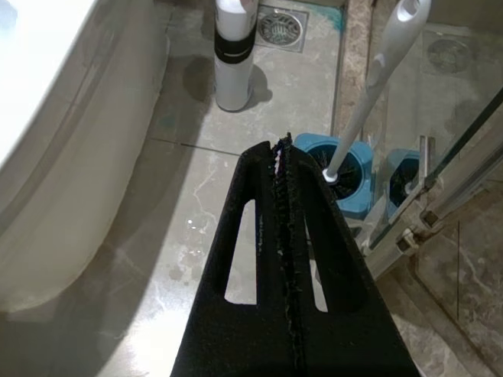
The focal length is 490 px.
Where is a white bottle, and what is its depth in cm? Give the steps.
Pixel: (235, 17)
Opposite edges: (214, 34), (255, 37)
Span in the image = √((255 − 214)² + (37 − 34)²) = 41 px
Actual span ≈ 5.6 cm
Distance = focal length × actual span / span in the image = 490 × 5.6 / 41 = 66.9 cm
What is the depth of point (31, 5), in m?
0.403
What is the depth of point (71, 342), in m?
0.666
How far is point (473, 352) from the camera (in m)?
0.645
